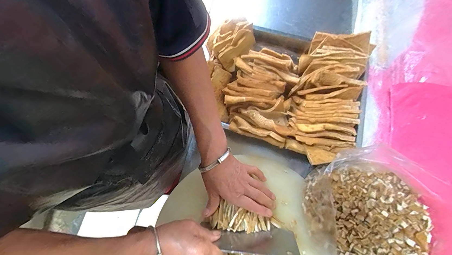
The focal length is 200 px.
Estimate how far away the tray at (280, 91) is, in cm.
47.8
